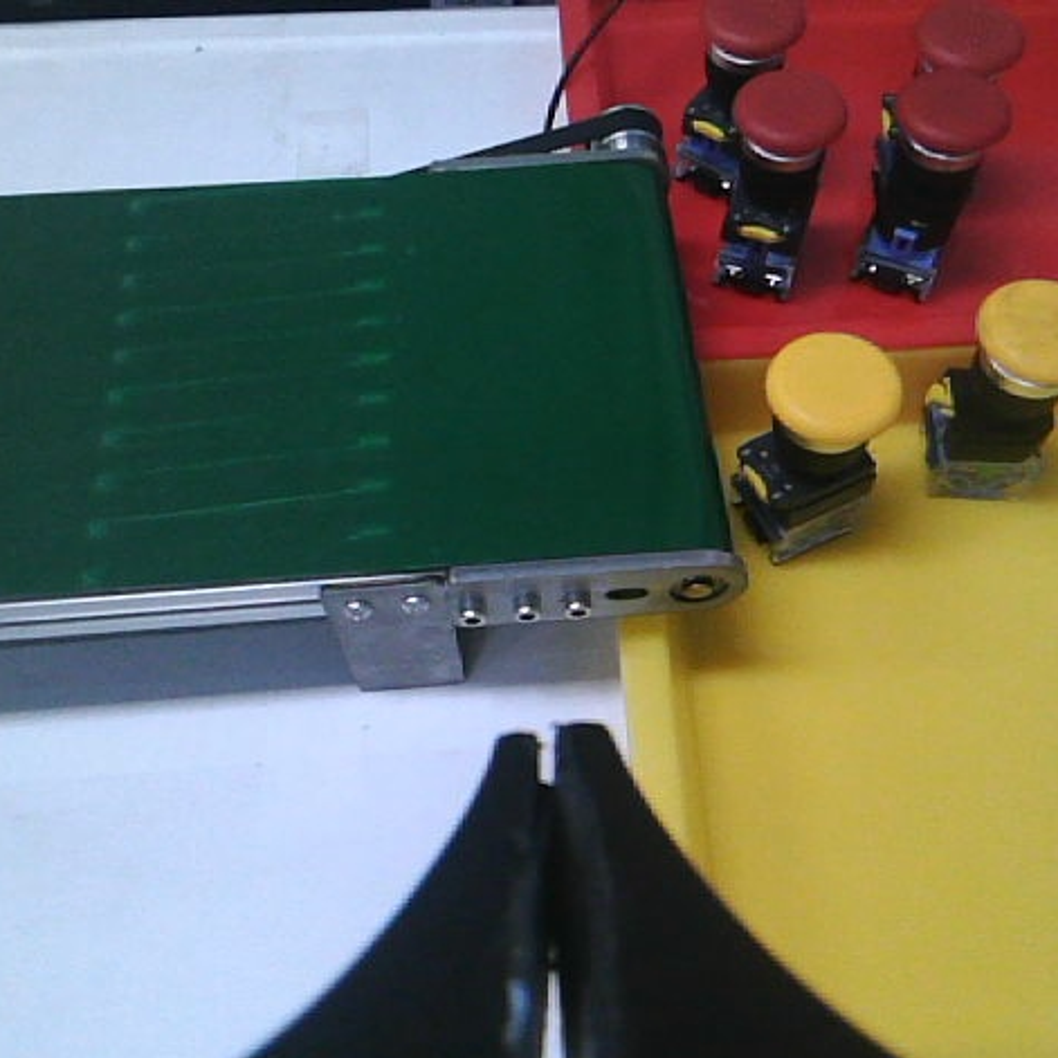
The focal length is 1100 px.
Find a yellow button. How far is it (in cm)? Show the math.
Pixel: (832, 382)
Edge pixels: (775, 418), (890, 361)
Size in the image = sqrt((890 - 775)^2 + (418 - 361)^2) = 128 px
Physical size: about 3.7 cm
Distance = focal length * physical size / size in the image = 1100 * 3.7 / 128 = 31.8 cm
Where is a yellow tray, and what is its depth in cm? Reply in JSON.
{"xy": [962, 758], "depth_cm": 33.3}
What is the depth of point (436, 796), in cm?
33.3
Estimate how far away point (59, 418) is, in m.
0.32
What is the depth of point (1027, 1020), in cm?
29.6
